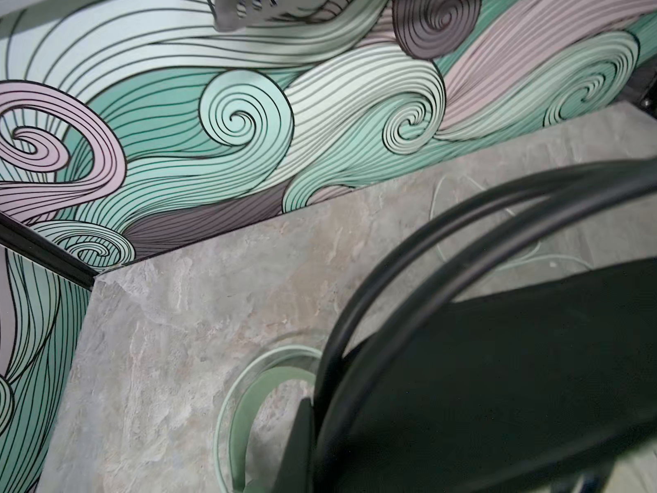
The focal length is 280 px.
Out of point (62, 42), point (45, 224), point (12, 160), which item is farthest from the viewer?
point (45, 224)

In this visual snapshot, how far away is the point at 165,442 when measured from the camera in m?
0.377

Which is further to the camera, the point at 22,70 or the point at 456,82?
the point at 456,82

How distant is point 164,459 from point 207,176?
0.414 metres

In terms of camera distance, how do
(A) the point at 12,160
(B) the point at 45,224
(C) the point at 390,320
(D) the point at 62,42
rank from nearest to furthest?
(C) the point at 390,320 < (D) the point at 62,42 < (A) the point at 12,160 < (B) the point at 45,224

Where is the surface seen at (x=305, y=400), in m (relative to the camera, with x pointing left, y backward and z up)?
(0.007, -0.084, -0.044)

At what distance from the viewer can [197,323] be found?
469 millimetres

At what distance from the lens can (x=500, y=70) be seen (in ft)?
1.575

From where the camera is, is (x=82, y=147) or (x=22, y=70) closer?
(x=22, y=70)

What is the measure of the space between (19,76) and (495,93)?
70.3 cm

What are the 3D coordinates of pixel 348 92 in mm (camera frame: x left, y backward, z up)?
(-30, -450, 230)

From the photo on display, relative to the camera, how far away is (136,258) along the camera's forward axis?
23.56 inches

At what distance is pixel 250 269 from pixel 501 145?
535mm

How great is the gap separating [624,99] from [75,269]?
115.8cm

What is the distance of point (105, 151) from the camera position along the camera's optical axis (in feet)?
1.388

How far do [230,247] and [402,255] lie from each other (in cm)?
51.3

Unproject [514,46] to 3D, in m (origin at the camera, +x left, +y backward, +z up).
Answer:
(-0.292, -0.455, 0.295)

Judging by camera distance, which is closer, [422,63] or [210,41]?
[210,41]

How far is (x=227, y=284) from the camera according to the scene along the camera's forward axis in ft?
1.639

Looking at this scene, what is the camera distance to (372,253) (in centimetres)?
48.1

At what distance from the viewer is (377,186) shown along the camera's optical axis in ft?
1.842

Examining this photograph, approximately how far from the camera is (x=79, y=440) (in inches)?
15.65

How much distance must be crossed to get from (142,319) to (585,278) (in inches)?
23.56
